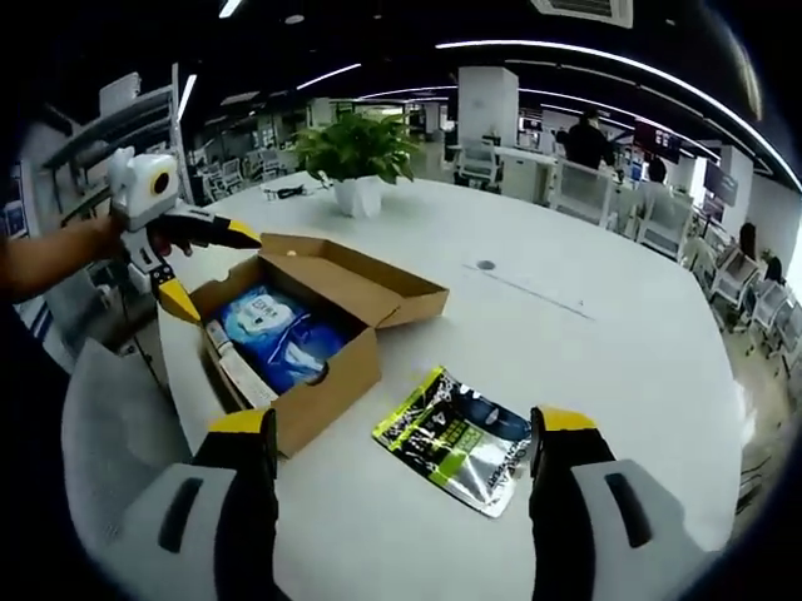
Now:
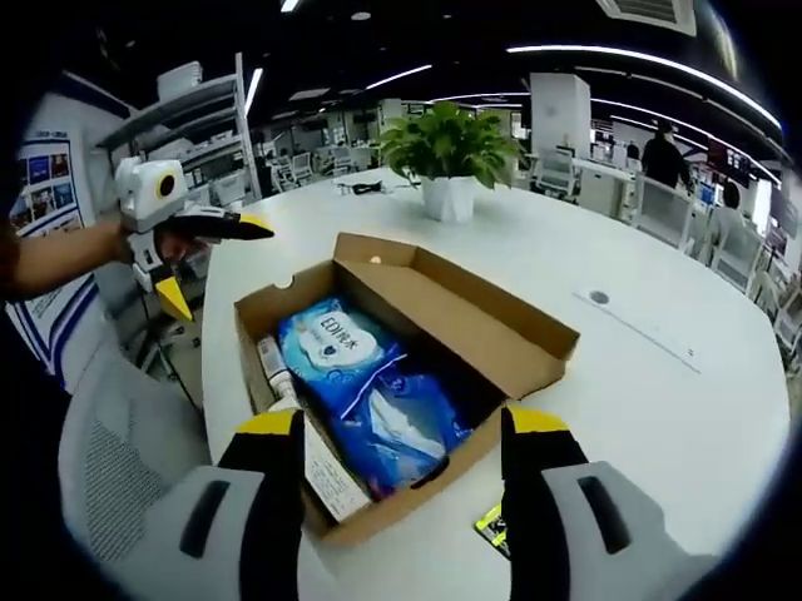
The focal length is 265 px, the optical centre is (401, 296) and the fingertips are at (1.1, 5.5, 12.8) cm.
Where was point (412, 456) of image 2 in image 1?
[312, 373]
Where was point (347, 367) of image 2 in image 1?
[271, 329]
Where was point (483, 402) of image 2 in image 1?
[355, 333]
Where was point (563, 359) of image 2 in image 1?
[426, 305]
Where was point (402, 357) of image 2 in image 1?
[307, 316]
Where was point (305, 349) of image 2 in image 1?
[241, 324]
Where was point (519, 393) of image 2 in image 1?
[376, 324]
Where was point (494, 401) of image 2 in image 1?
[359, 329]
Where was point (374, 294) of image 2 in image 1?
[287, 276]
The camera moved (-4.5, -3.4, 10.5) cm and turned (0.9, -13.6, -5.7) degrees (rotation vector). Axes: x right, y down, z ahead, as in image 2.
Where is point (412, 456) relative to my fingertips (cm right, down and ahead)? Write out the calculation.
Match in image 1: (312, 373)
Lens distortion: too large to triangulate
Estimated depth ≈ 16.4 cm
Right of the camera ≈ 0.8 cm
Down from the camera ≈ 11.4 cm
Offset = (right, down, depth) - fingertips = (0.8, 11.4, 16.4) - (1.1, 5.5, 12.8) = (-0.3, 5.9, 3.6) cm
Between the fingers? no
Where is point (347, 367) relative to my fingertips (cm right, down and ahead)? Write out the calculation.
Match in image 1: (271, 329)
Lens distortion: small
Corrected for the turn = (271, 329) rotated by (-0.9, 13.6, 5.7) degrees = (339, 321)
Shift in y = 321 - 367 = -46 px
Pixels from centre = 321 - 296 = 25 px
Depth = (focal length * move down - pixels from centre * move ahead) / shift = (265 * (-3.4) - 25 * 10.5) / (-46) = (-901 - 262.5) / (-46) = -1163.5 / (-46) = 25.3 cm
Right of the camera ≈ -5.4 cm
Down from the camera ≈ 7.0 cm
Offset = (right, down, depth) - fingertips = (-5.4, 7.0, 25.3) - (1.1, 5.5, 12.8) = (-6.5, 1.5, 12.5) cm
Between the fingers? no
